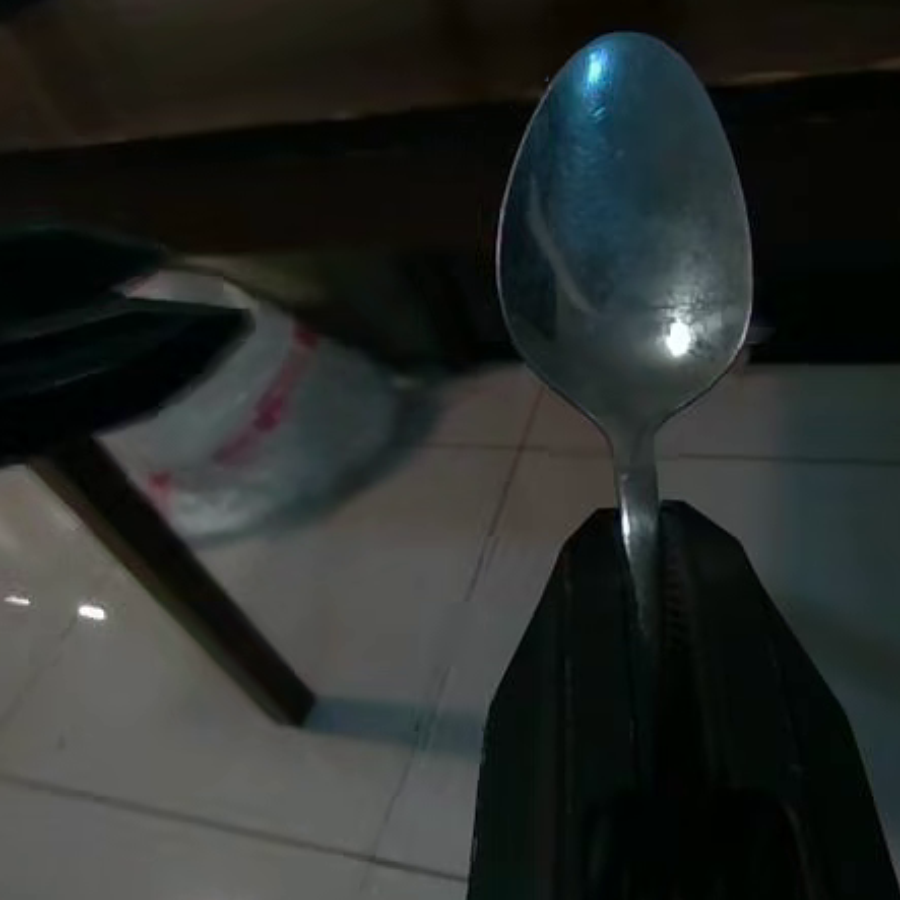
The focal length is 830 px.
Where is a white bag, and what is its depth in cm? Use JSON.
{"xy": [265, 421], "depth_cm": 108.6}
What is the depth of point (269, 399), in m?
1.078
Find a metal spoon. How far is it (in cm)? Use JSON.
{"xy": [624, 279], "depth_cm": 12.3}
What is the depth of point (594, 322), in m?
0.125
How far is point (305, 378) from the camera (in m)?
1.110
